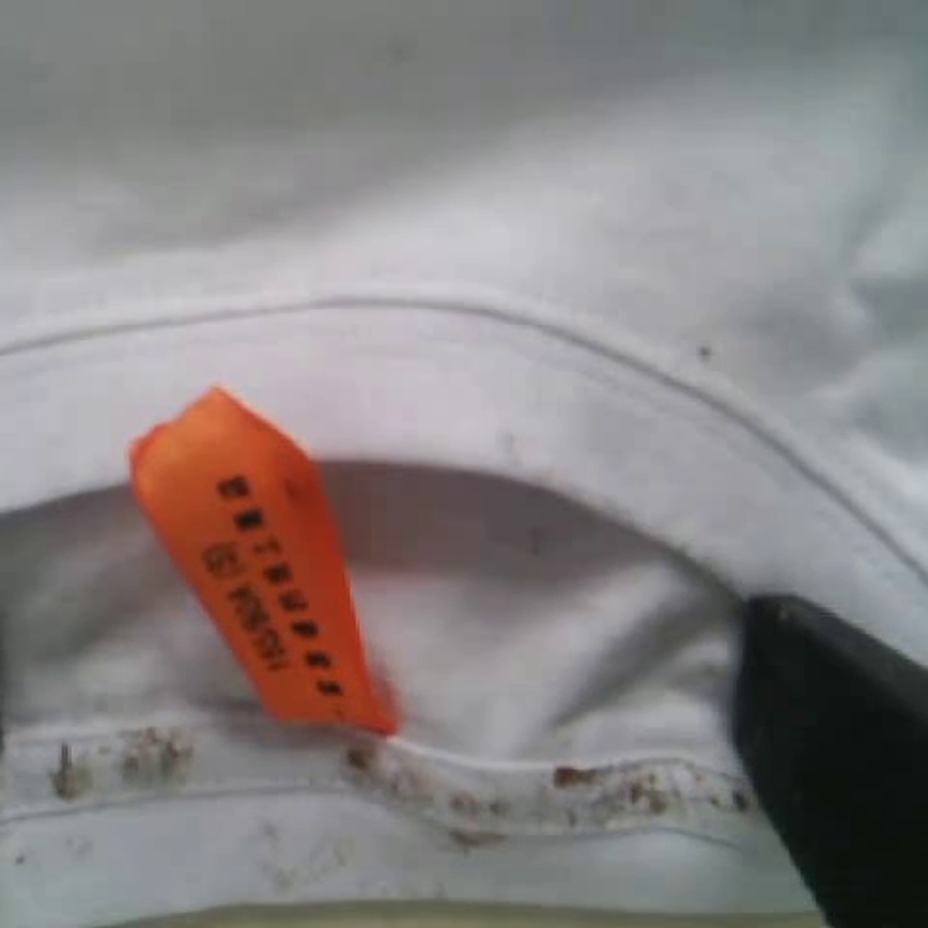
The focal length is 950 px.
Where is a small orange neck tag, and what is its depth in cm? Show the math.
Pixel: (263, 571)
Edges: (213, 618), (339, 538)
Size in the image = sqrt((339 - 213)**2 + (618 - 538)**2) = 149 px
Physical size ~ 1.7 cm
Distance from the camera = focal length * physical size / size in the image = 950 * 1.7 / 149 = 10.8 cm
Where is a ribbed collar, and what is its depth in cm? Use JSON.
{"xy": [376, 368], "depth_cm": 11.0}
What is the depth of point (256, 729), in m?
0.122
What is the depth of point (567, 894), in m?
0.118
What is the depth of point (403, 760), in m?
0.120
